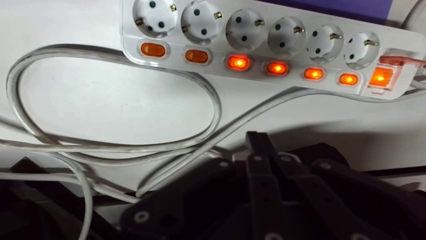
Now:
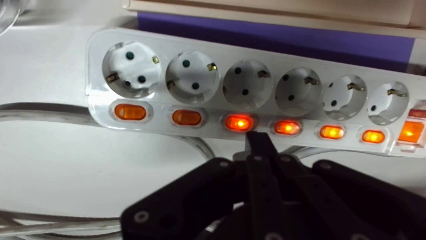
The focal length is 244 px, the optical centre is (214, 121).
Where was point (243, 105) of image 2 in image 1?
[242, 48]
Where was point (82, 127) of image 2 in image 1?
[113, 64]
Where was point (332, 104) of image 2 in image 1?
[316, 51]
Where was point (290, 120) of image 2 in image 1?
[280, 62]
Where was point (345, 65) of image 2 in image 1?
[325, 15]
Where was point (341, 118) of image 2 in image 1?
[322, 62]
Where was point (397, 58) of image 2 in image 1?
[377, 14]
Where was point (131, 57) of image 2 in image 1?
[154, 5]
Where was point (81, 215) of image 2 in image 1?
[111, 140]
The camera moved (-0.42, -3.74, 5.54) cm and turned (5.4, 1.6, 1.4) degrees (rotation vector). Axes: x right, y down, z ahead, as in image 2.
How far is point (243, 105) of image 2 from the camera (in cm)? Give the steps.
Same point in image 1: (242, 48)
Lens distortion: small
Without the rotation = (242, 48) rotated by (-5.4, -1.6, -1.4) degrees = (233, 72)
Shift in y = 72 - 105 = -33 px
Pixels from centre = 72 - 121 = -49 px
Depth = (focal length · move down - pixels from centre · move ahead) / shift = (244 · (-3.74) - (-49) · 5.54) / (-33) = (-912.56 - (-271.46)) / (-33) = -641.1 / (-33) = 19.4 cm
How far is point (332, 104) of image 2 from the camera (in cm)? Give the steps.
Same point in image 1: (316, 51)
Lens distortion: small
Without the rotation = (316, 51) rotated by (-5.4, -1.6, -1.4) degrees = (305, 74)
Shift in y = 74 - 104 = -30 px
Pixels from centre = 74 - 121 = -47 px
Depth = (focal length · move down - pixels from centre · move ahead) / shift = (244 · (-3.74) - (-47) · 5.54) / (-30) = (-912.56 - (-260.38)) / (-30) = -652.18 / (-30) = 21.7 cm
